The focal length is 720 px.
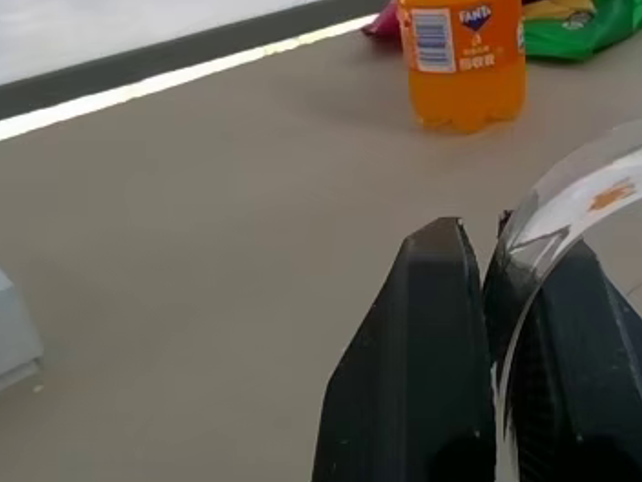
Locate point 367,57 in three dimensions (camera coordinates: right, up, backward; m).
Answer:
(0.034, 0.133, -0.516)

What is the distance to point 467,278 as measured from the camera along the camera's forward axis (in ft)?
0.242

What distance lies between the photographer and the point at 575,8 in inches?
17.58

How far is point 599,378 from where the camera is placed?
0.064 m

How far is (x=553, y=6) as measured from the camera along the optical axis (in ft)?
1.497

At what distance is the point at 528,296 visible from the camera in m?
0.074

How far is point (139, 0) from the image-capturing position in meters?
0.617

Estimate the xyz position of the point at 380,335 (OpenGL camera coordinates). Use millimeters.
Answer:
(6, -9, -72)

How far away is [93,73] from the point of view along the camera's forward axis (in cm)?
61.7

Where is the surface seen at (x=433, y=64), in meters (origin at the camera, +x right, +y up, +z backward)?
(0.055, 0.087, -0.350)

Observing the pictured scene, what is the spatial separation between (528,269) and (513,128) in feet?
0.974

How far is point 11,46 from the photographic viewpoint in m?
0.586

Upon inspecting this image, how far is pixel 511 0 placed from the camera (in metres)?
0.335
